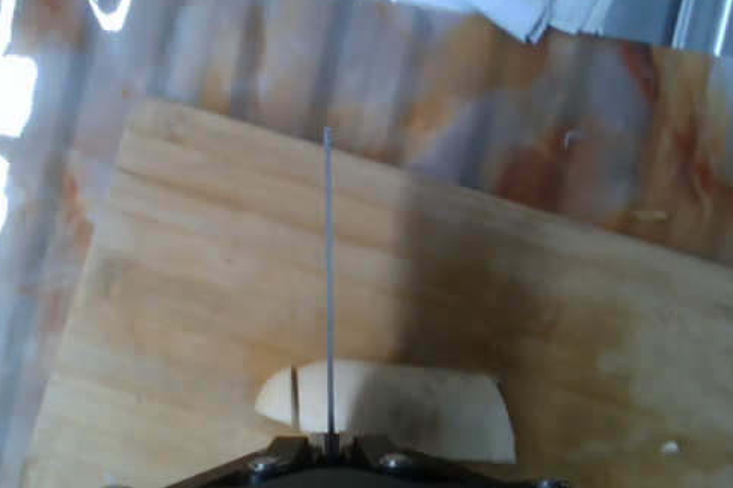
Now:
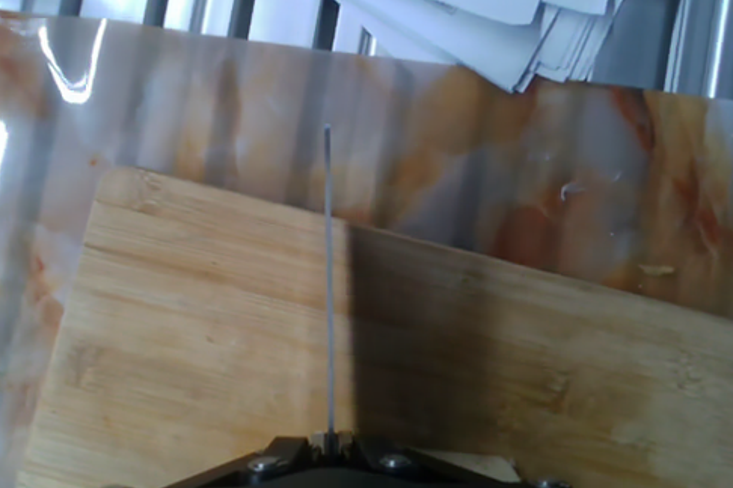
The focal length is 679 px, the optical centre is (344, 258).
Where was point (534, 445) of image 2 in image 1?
[524, 370]
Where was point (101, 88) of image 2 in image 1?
[134, 23]
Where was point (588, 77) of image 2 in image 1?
[599, 30]
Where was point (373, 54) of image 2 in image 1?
[394, 0]
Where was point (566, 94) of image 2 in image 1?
[576, 45]
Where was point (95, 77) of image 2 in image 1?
[129, 12]
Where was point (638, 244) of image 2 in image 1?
[635, 191]
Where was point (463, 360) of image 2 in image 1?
[462, 290]
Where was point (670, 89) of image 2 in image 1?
[677, 45]
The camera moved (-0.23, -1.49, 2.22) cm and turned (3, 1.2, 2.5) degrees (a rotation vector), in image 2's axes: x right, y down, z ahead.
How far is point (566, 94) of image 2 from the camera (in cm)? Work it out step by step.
Same point in image 1: (576, 45)
Lens distortion: small
Without the rotation = (576, 45) rotated by (-3, -1.2, -2.5) degrees = (548, 75)
Parallax in y = 75 - 94 = -19 px
Pixels from centre = 75 - 258 = -183 px
Depth = (focal length * move down - pixels from centre * move ahead) / parallax = (679 * (-1.49) - (-183) * 2.22) / (-19) = (-1011.71 - (-406.26)) / (-19) = -605.45 / (-19) = 31.9 cm
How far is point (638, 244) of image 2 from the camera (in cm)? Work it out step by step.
Same point in image 1: (635, 191)
Lens distortion: small
Without the rotation = (635, 191) rotated by (-3, -1.2, -2.5) degrees = (615, 215)
Parallax in y = 215 - 244 = -29 px
Pixels from centre = 215 - 258 = -43 px
Depth = (focal length * move down - pixels from centre * move ahead) / parallax = (679 * (-1.49) - (-43) * 2.22) / (-29) = (-1011.71 - (-95.46)) / (-29) = -916.25 / (-29) = 31.6 cm
